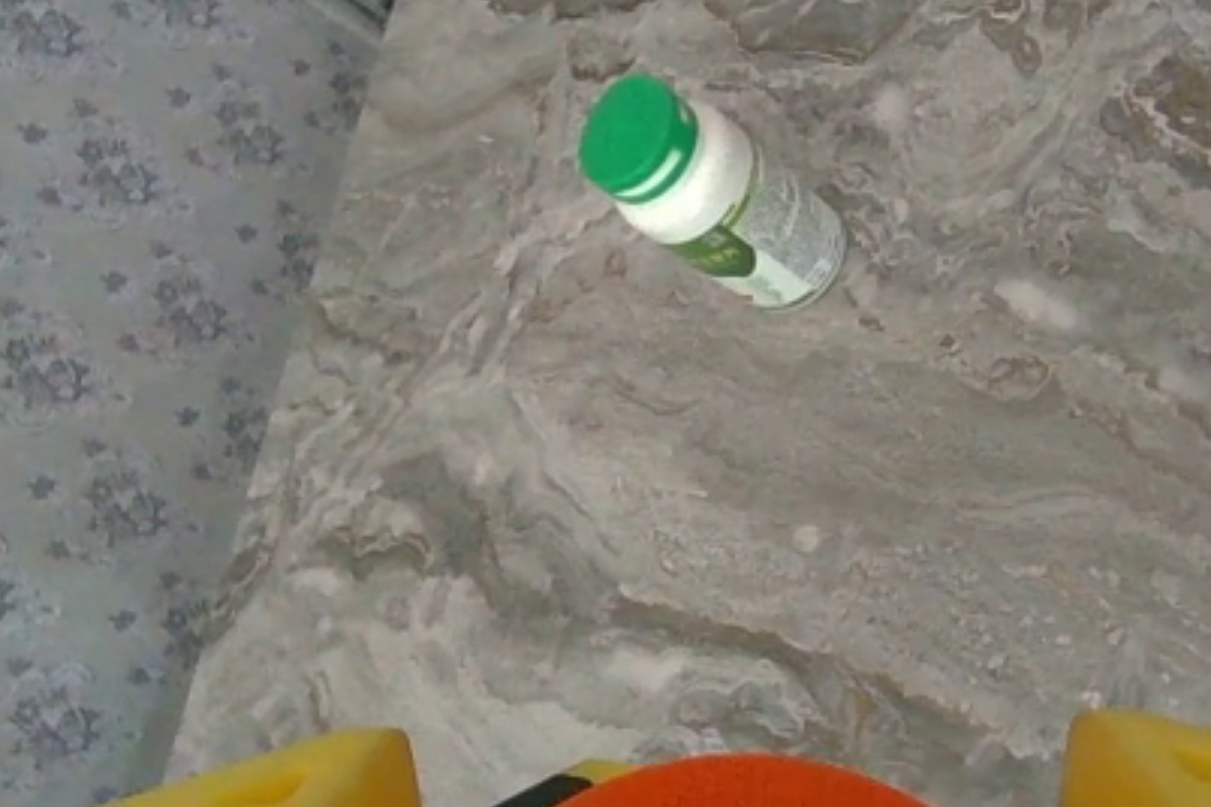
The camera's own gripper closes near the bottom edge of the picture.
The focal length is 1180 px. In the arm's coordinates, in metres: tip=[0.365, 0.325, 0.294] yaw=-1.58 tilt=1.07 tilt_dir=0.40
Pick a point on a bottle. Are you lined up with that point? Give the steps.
Bottle: at (679, 167)
Spot straight below the gripper: (740, 777)
Offset right in the image ≈ -0.138 m
Offset up in the image ≈ 0.217 m
Image right, in the arm's axes = (cos(yaw), sin(yaw)) = (cos(-1.58), sin(-1.58)) = (-0.009, -1.000)
Image up, in the arm's axes = (-sin(yaw), cos(yaw)) = (1.000, -0.009)
Move = offset right × image right + offset up × image up = -0.138 × (-0.009, -1.000) + 0.217 × (1.000, -0.009) = (0.218, 0.136) m
Goal = tip + move = (0.365, 0.325) + (0.218, 0.136) = (0.583, 0.461) m
Distance to move = √(0.218² + 0.136²) = 0.257 m
Lined up (within 0.02 m)? 0.257 ≥ 0.02, so no
